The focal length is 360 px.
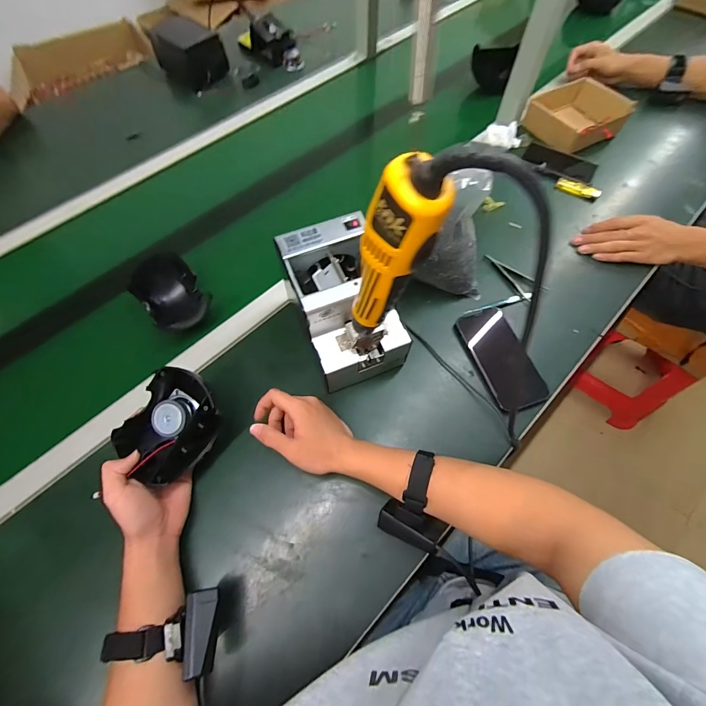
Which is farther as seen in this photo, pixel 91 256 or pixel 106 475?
pixel 91 256

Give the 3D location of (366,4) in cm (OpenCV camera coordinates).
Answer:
(3.1, -82.8, 84.6)

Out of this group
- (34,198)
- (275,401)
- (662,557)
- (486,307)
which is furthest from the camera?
(34,198)

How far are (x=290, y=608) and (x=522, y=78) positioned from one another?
0.988m

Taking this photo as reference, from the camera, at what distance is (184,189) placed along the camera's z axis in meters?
0.826

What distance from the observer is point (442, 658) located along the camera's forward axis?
0.225 metres

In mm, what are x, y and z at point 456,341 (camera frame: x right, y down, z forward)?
(161, -18, 554)

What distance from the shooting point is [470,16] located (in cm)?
161.7

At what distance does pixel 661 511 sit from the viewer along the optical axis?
114.7 centimetres

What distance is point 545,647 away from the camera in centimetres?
22.4

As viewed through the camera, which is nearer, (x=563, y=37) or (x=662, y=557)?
(x=662, y=557)

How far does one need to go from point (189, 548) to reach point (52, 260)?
1.968 ft

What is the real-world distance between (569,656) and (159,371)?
1.366 ft

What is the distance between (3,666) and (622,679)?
2.052ft

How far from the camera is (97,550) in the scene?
1.529ft

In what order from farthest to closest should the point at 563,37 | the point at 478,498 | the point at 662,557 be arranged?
the point at 563,37 → the point at 478,498 → the point at 662,557

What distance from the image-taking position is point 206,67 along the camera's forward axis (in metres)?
0.845

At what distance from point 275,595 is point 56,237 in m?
0.727

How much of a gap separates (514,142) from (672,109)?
44.4 cm

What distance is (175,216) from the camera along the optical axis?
846 millimetres

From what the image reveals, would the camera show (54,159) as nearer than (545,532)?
No

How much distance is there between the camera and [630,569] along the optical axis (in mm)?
270

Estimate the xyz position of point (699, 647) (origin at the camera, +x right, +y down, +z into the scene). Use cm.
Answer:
(20.0, 17.0, 20.6)
